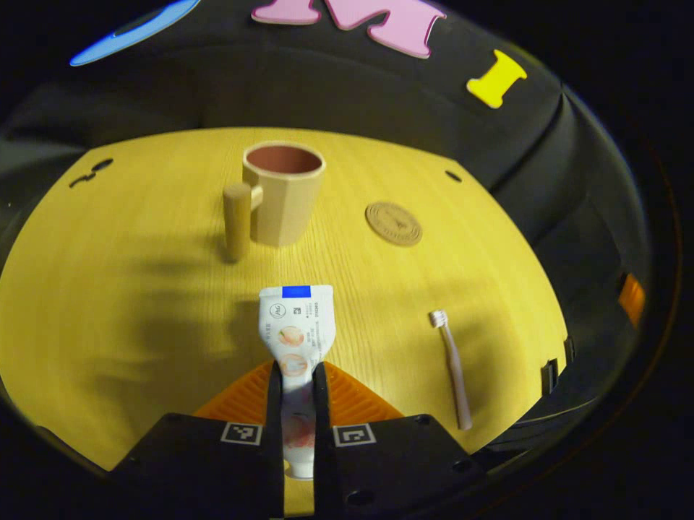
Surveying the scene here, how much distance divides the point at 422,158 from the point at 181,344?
68.7 cm

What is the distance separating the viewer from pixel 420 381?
21.0cm

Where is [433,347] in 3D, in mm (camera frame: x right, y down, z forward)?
(105, 112, 239)

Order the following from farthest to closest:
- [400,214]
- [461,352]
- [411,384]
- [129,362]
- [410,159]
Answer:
[410,159], [400,214], [461,352], [411,384], [129,362]

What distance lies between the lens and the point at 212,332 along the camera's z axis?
171mm

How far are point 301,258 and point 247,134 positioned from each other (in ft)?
1.20

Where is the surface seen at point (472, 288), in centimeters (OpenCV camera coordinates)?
(19.6, 4.7, 31.8)

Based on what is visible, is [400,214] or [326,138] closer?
[400,214]

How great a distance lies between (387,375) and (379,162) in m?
0.45

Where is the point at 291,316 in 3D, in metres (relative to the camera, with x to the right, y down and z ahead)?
(-0.031, 0.038, 0.128)

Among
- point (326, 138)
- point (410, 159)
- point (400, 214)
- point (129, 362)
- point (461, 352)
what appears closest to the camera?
point (129, 362)

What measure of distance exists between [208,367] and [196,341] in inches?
1.12

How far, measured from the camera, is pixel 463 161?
66.9 cm

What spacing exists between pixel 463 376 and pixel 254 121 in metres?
0.64

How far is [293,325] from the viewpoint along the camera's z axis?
12.6 centimetres

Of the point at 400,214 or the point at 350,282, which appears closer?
the point at 350,282

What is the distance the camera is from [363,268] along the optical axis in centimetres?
27.2

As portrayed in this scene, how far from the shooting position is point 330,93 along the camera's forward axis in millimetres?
368

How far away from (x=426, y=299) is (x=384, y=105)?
0.48 m

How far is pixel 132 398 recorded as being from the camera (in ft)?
0.32

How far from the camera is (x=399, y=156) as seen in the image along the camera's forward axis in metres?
0.52

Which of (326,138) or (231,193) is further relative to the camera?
(326,138)

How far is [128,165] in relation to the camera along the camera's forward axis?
24.6 centimetres
